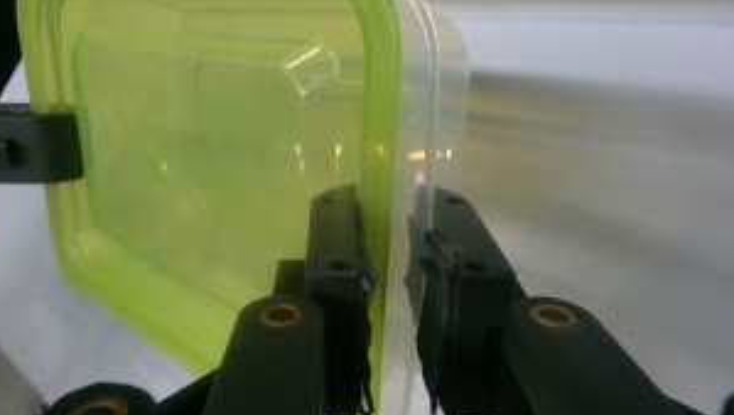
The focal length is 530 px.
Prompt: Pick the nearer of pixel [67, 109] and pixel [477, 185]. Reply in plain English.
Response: In the depth comparison of pixel [67, 109] and pixel [477, 185], the closer one is pixel [67, 109].

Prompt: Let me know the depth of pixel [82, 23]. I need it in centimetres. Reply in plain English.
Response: The distance between the camera and pixel [82, 23] comes out to 16.9 centimetres.

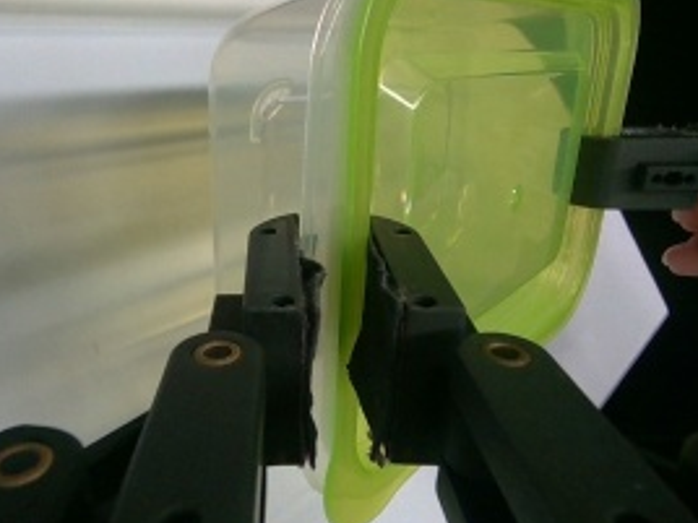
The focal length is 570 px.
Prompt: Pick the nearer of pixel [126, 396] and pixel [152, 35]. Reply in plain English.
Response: In the depth comparison of pixel [126, 396] and pixel [152, 35], the closer one is pixel [126, 396].

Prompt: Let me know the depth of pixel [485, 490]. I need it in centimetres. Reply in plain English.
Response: The distance between the camera and pixel [485, 490] comes out to 6.9 centimetres.

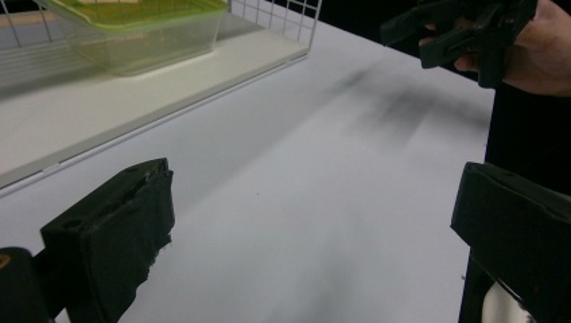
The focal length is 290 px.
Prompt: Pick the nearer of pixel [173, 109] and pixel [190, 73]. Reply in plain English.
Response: In the depth comparison of pixel [173, 109] and pixel [190, 73], the closer one is pixel [173, 109].

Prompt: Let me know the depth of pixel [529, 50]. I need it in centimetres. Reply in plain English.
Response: The distance between the camera and pixel [529, 50] comes out to 29.8 centimetres.

